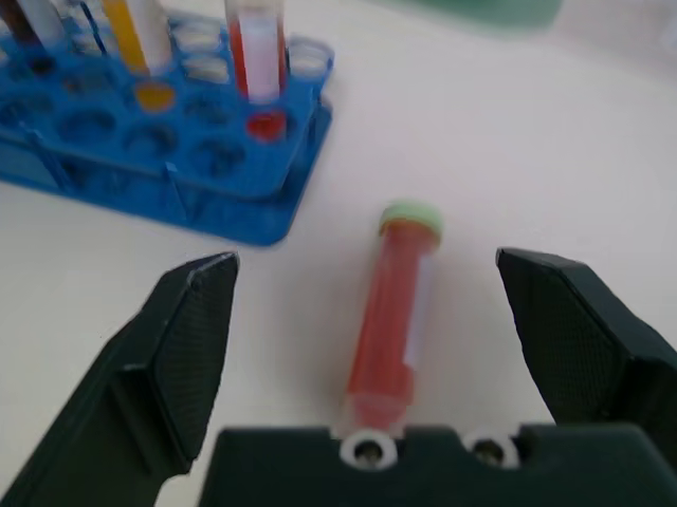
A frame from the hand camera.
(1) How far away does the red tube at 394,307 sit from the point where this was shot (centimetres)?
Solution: 18.8 centimetres.
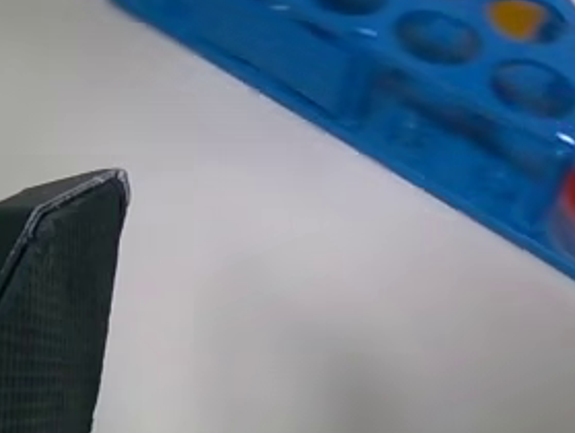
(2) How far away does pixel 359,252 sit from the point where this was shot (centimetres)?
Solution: 25.0 centimetres.
